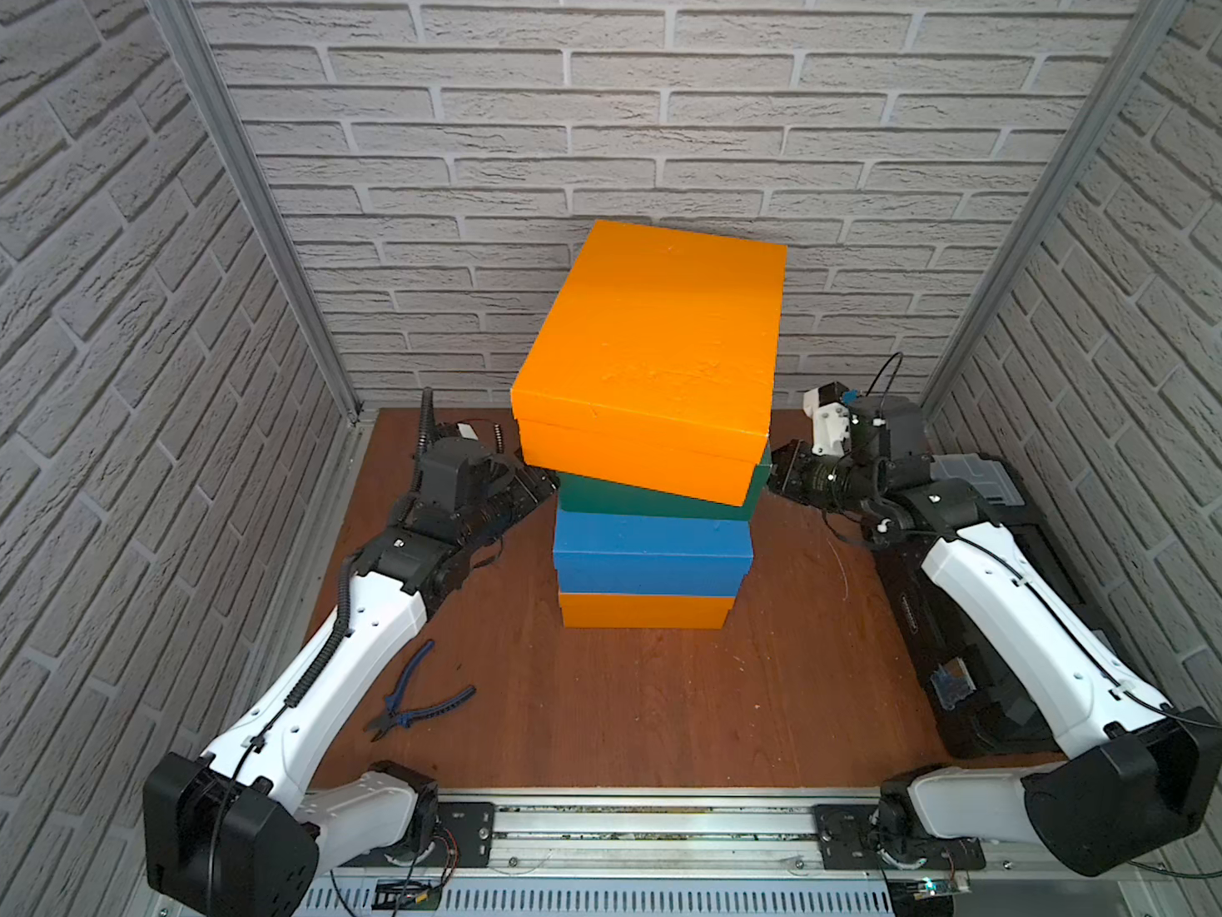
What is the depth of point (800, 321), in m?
1.124
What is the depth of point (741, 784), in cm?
80.5
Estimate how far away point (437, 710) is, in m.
0.845
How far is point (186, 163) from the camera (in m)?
0.781
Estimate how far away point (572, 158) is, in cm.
88.9
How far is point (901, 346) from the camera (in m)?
1.166
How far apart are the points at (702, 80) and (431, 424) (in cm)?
58.9
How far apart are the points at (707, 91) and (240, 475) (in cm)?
86.2
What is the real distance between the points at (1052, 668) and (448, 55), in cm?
93.5
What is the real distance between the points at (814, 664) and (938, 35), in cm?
85.9
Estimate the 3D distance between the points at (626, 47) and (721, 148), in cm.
19.1
